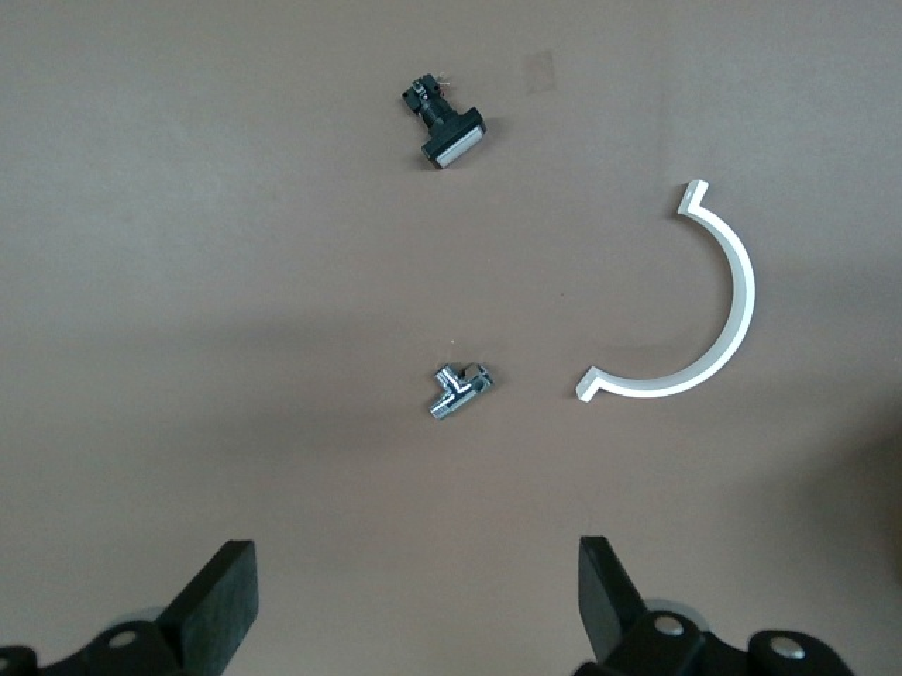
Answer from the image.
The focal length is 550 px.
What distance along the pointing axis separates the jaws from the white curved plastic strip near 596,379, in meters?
0.284 m
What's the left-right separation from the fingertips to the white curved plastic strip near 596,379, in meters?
0.125 m right
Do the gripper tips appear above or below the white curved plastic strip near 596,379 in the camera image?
below
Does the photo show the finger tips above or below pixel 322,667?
above
